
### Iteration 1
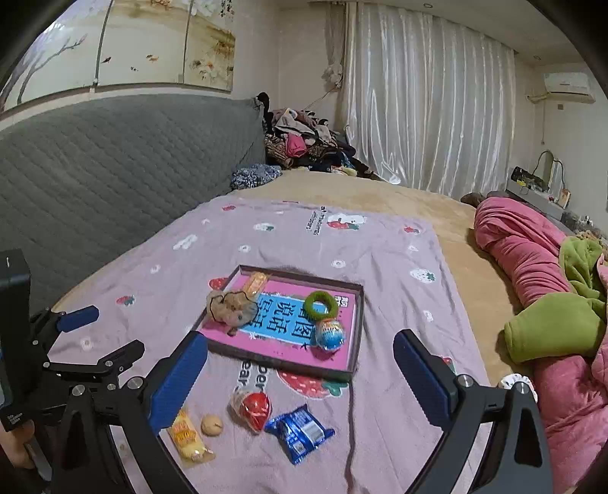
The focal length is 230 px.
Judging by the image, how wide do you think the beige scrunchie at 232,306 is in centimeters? 9.3 centimeters.

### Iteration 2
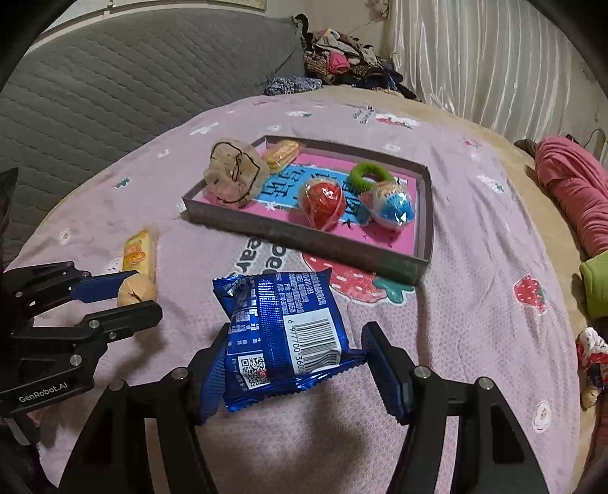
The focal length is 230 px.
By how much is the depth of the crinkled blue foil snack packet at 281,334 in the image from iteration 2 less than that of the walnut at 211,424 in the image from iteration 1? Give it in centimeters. 15.1 centimeters.
